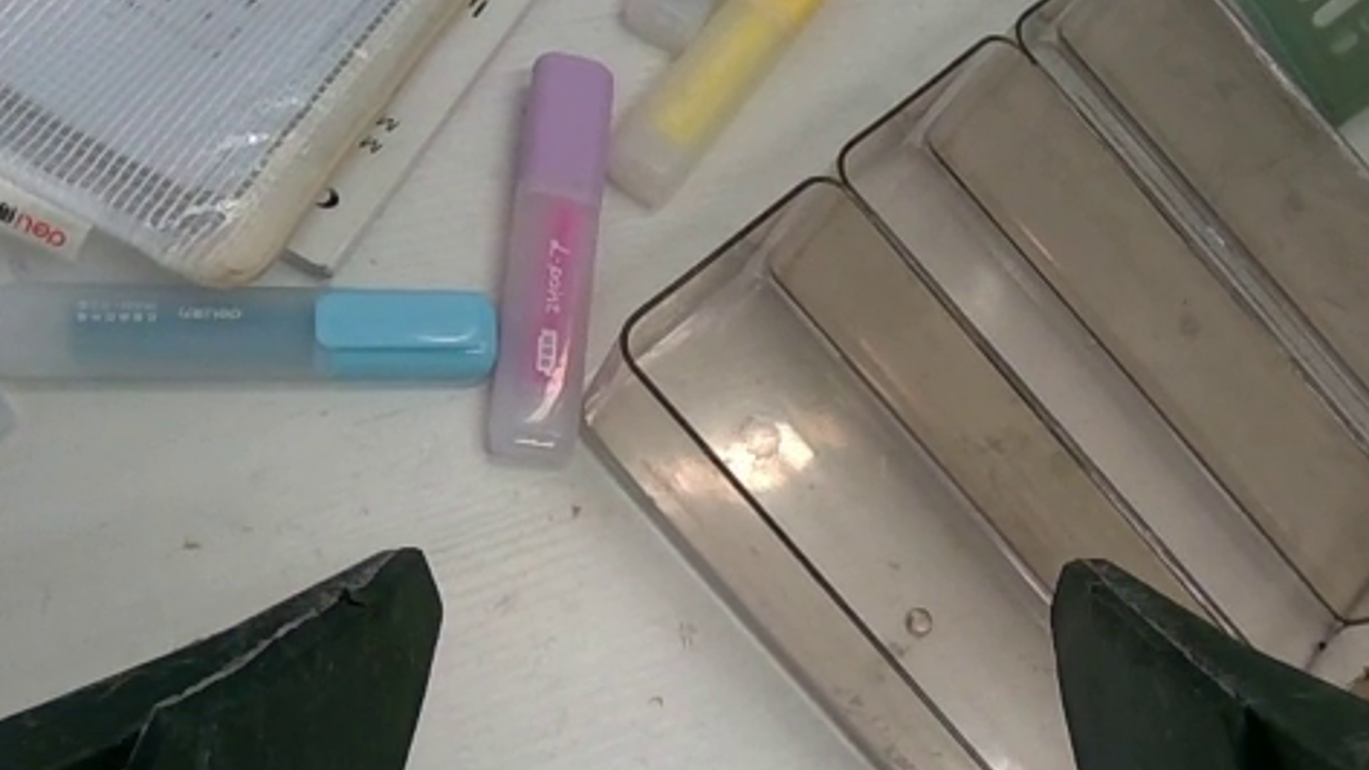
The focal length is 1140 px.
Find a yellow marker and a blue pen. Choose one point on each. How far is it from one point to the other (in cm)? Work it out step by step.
Yellow marker: pixel (675, 123), depth ≈ 33.9 cm
Blue pen: pixel (39, 328), depth ≈ 27.4 cm
Offset in the image plane ≈ 16.4 cm
Depth offset = 33.9 - 27.4 = 6.5 cm
Total distance = √(offset in the image plane² + depth offset²) = √(16.4² + 6.5²) = 17.6 cm
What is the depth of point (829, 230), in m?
0.309
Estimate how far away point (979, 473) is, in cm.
34.0
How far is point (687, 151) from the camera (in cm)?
34.1
